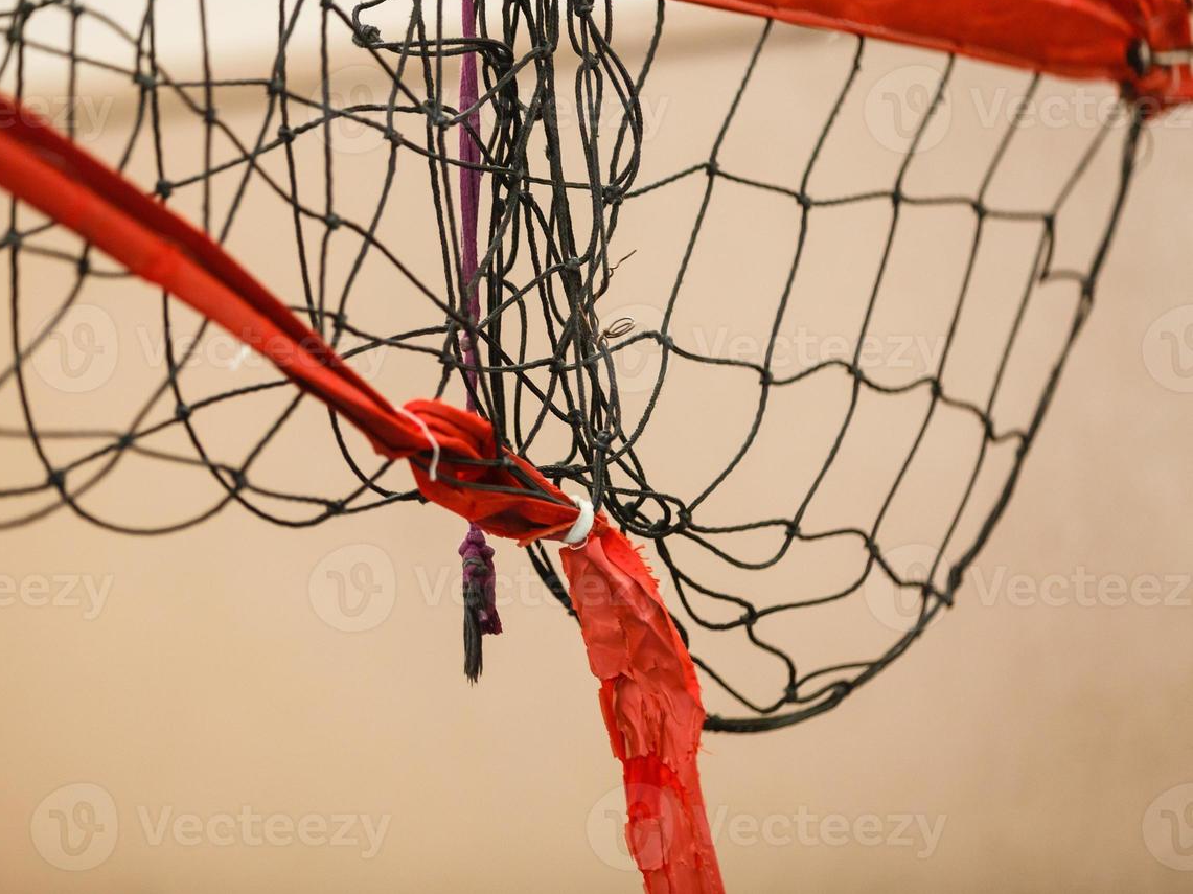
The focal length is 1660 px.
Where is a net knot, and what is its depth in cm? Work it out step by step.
Position in the image: (483, 477)
Edge pixels: (407, 415), (561, 534)
Span in the image = sqrt((561 - 407)**2 + (534 - 415)**2) = 195 px
Actual span ~ 10.4 cm
Distance = focal length * actual span / span in the image = 1660 * 10.4 / 195 = 88.5 cm
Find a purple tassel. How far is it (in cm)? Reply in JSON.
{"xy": [469, 356], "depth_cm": 97.2}
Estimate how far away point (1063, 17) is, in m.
1.17
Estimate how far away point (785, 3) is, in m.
1.07
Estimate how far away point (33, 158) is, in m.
0.75
